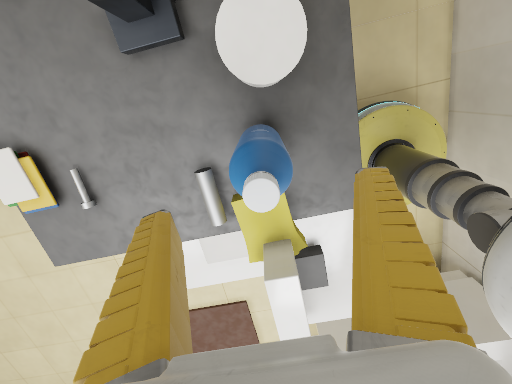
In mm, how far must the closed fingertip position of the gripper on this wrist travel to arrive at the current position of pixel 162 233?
66

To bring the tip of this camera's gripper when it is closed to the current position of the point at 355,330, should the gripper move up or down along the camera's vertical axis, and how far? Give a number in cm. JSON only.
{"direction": "down", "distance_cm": 2.0}

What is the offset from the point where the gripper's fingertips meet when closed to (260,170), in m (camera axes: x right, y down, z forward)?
(-0.001, -0.031, 0.063)

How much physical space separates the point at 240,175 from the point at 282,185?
4.5 cm

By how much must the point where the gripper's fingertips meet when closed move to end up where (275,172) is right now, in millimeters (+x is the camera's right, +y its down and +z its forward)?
(14, -30, 71)

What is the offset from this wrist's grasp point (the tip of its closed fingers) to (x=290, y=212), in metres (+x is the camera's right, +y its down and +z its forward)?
(0.059, 0.027, 0.288)

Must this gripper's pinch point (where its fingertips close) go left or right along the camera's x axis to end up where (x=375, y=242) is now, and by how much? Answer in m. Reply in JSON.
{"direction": "right", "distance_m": 0.036}

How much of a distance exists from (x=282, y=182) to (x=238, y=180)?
4.5cm

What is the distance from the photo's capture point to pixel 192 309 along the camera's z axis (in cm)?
165.6

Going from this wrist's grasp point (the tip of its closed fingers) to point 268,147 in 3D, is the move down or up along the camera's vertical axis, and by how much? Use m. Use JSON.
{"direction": "up", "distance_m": 0.056}

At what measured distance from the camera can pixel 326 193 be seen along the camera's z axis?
1.449 feet

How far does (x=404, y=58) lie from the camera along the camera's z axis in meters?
1.111

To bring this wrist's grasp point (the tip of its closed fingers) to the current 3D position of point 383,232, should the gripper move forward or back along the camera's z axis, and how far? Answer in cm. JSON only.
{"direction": "back", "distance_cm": 8.0}

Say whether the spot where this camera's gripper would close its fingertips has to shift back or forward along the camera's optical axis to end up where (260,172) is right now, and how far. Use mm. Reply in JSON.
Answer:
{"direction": "forward", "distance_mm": 48}

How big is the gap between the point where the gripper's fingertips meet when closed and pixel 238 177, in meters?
0.090

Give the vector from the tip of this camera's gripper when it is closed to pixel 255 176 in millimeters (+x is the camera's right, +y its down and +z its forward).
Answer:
(-5, -24, 40)

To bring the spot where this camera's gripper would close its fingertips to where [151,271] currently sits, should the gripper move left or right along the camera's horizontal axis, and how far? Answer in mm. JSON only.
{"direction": "left", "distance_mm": 47}

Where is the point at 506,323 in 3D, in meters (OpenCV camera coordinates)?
(0.397, 0.209, 0.392)

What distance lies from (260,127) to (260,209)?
0.179m

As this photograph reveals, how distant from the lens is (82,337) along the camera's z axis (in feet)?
5.841
